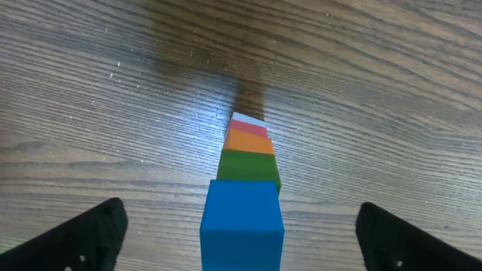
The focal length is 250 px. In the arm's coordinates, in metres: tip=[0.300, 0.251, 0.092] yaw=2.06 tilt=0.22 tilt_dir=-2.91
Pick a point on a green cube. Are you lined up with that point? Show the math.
Green cube: pixel (247, 163)
Going straight down, the gripper lands at: (242, 211)
Gap right in the picture ≈ 0.002 m
Gap up in the picture ≈ 0.009 m
Picture right, in the arm's axes = (cos(yaw), sin(yaw)) = (cos(2.06), sin(2.06)) = (-0.470, 0.883)
Picture up, in the arm's axes = (-sin(yaw), cos(yaw)) = (-0.883, -0.470)
Move = gap right × picture right + gap up × picture up = 0.002 × (-0.470, 0.883) + 0.009 × (-0.883, -0.470) = (-0.009, -0.002) m
Goal = tip + move = (0.300, 0.251) + (-0.009, -0.002) = (0.291, 0.249) m
Distance to move = √((-0.009)² + (-0.002)²) = 0.009 m
Lined up (within 0.02 m)? 0.009 < 0.02, so yes
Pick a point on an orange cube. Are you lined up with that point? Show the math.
Orange cube: pixel (247, 141)
Going straight down, the gripper lands at: (242, 211)
Gap right in the picture ≈ 0.002 m
Gap up in the picture ≈ 0.012 m
Picture right, in the arm's axes = (cos(yaw), sin(yaw)) = (cos(2.06), sin(2.06)) = (-0.470, 0.883)
Picture up, in the arm's axes = (-sin(yaw), cos(yaw)) = (-0.883, -0.470)
Move = gap right × picture right + gap up × picture up = 0.002 × (-0.470, 0.883) + 0.012 × (-0.883, -0.470) = (-0.012, -0.004) m
Goal = tip + move = (0.300, 0.251) + (-0.012, -0.004) = (0.288, 0.247) m
Distance to move = √((-0.012)² + (-0.004)²) = 0.013 m
Lined up (within 0.02 m)? 0.013 < 0.02, so yes
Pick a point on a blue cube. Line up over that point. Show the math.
Blue cube: pixel (241, 218)
Going straight down, the gripper lands at: (242, 211)
Gap right in the picture ≈ -0.001 m
Gap up in the picture ≈ 0.003 m
Picture right, in the arm's axes = (cos(yaw), sin(yaw)) = (cos(2.06), sin(2.06)) = (-0.470, 0.883)
Picture up, in the arm's axes = (-sin(yaw), cos(yaw)) = (-0.883, -0.470)
Move = gap right × picture right + gap up × picture up = -0.001 × (-0.470, 0.883) + 0.003 × (-0.883, -0.470) = (-0.002, -0.002) m
Goal = tip + move = (0.300, 0.251) + (-0.002, -0.002) = (0.298, 0.249) m
Distance to move = √((-0.002)² + (-0.002)²) = 0.003 m
Lined up before the move (within 0.02 m)? 0.003 < 0.02, so yes
